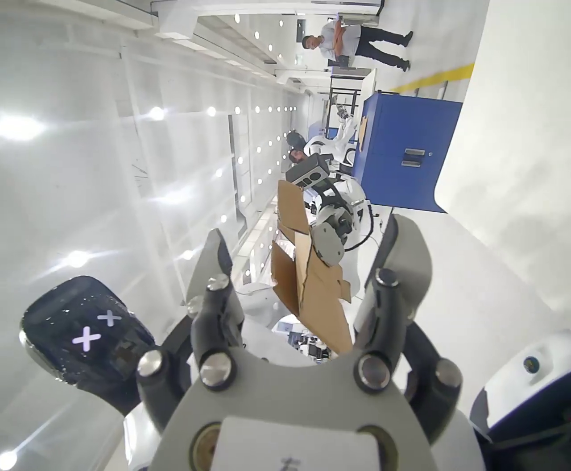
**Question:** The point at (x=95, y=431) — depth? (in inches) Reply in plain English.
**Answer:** The range from the camera to the point at (x=95, y=431) is 105.7 inches.

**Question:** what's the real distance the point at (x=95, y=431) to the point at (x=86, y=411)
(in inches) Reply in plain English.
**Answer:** A straight line from the point at (x=95, y=431) to the point at (x=86, y=411) would be 18.2 inches long.

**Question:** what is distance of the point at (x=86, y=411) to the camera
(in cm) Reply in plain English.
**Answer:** The estimated depth of the point at (x=86, y=411) from the camera is 259.2 centimetres.

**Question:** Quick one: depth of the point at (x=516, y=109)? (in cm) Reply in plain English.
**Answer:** From where the picture was taken, the point at (x=516, y=109) is about 40.4 centimetres away.

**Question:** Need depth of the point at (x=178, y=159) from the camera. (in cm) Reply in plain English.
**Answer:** The depth of the point at (x=178, y=159) is 394.8 centimetres.

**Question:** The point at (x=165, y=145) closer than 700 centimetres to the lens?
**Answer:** yes

